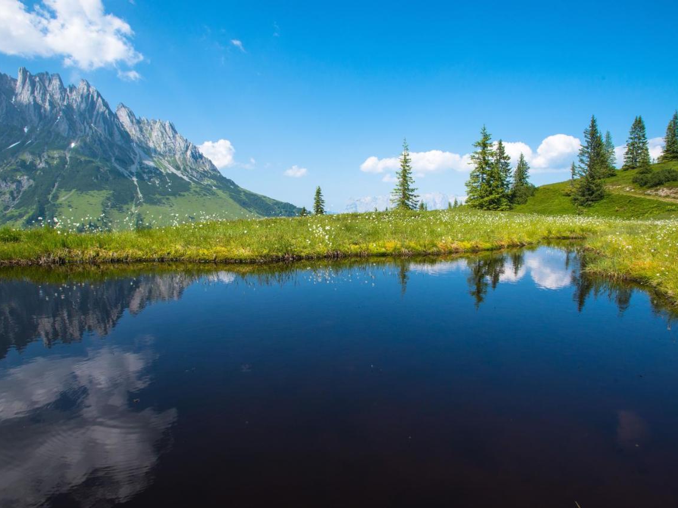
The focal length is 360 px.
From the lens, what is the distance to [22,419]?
18.1 ft

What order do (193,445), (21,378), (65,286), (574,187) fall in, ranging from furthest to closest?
(574,187) → (65,286) → (21,378) → (193,445)

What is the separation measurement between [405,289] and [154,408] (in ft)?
30.1

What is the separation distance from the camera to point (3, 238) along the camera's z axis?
64.6 ft

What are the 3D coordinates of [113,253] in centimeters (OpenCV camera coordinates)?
(-1159, -4, 1907)

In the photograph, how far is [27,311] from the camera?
424 inches

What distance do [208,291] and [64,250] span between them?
36.1 ft

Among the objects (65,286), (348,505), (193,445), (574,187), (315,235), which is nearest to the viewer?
(348,505)

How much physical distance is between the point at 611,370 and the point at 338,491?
19.6 ft

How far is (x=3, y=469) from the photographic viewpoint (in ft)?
14.9

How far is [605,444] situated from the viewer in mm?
4736

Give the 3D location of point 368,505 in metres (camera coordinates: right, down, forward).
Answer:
(0.32, 2.69, 3.87)

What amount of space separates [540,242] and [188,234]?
1041 inches

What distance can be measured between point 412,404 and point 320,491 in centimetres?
217

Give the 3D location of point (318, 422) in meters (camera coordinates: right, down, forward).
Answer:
(-0.30, 2.44, 5.26)

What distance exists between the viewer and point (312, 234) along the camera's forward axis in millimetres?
22182

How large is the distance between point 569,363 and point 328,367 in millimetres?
4866

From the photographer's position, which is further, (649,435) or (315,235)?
(315,235)

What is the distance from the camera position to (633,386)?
624 centimetres

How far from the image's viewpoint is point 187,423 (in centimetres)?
530

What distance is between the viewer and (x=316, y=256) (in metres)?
19.8

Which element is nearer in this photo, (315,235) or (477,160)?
(315,235)

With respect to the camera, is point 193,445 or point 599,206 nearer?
point 193,445
